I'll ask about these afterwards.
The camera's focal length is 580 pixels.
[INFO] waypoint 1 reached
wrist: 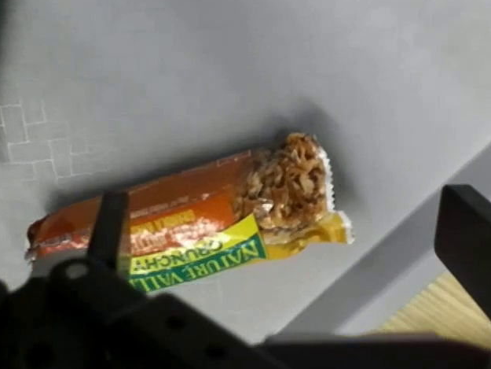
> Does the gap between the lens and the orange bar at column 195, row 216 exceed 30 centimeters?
No
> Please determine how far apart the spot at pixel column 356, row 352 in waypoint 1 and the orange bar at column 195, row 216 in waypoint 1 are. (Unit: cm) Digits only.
11.9
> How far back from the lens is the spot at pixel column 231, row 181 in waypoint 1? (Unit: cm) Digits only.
21.4
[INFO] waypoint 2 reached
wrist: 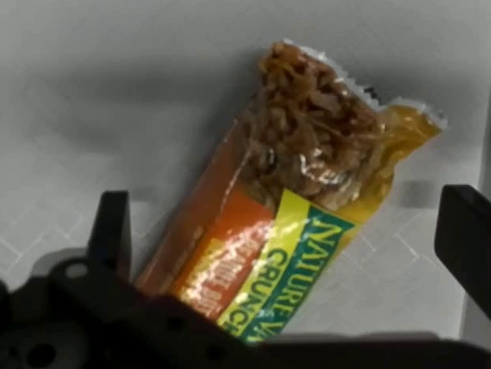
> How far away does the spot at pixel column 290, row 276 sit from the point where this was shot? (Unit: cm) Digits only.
15.5
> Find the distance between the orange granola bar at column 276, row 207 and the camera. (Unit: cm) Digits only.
14.6
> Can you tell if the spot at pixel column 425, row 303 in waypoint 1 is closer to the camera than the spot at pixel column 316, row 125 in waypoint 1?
No
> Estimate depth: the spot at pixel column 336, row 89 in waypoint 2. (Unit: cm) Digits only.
14.5
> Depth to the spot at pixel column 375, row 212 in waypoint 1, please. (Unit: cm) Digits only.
25.1
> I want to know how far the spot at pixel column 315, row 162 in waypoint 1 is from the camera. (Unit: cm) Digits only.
21.8
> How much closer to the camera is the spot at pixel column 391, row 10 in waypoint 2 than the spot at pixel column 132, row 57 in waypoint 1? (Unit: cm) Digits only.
5.5
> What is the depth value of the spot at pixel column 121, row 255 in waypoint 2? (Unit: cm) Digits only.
13.3
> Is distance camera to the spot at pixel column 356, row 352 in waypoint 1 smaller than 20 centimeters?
Yes
